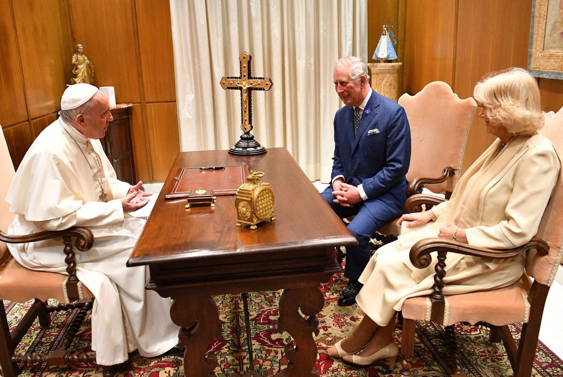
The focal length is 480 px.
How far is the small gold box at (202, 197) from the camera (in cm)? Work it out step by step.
Opposite edges: (186, 198), (216, 197)
Real size ≈ 13.8 cm
Size in pixels = √((216 − 186)² + (198 − 197)²) = 30 px
Depth = focal length × real size / size in pixels = 480 × 13.8 / 30 = 220.8 cm
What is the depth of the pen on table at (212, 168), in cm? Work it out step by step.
Opposite edges: (199, 169), (225, 168)
Real size ≈ 16.0 cm
Size in pixels = √((225 − 199)² + (169 − 168)²) = 26 px
Depth = focal length × real size / size in pixels = 480 × 16.0 / 26 = 295.4 cm
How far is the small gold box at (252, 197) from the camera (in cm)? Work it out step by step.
Opposite edges: (254, 171), (254, 229)
Real size ≈ 23.3 cm
Size in pixels = 229 − 171 = 58 px
Depth = focal length × real size / size in pixels = 480 × 23.3 / 58 = 192.8 cm
